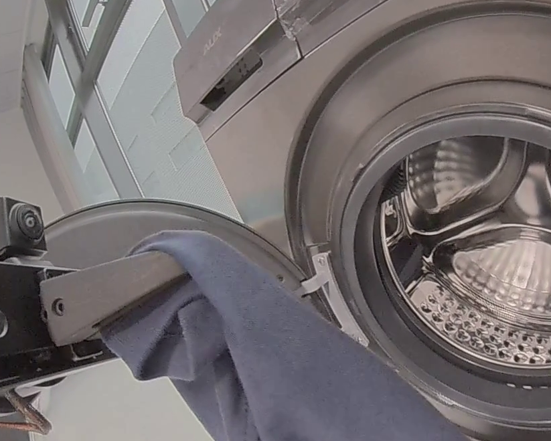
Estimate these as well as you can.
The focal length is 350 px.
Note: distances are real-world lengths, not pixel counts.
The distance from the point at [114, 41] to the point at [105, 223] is 240.0cm.
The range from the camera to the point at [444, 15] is 20.5cm.
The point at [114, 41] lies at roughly 221.6cm from the camera.
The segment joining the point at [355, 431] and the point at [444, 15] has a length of 25.1cm.
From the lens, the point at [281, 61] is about 32.1cm away.
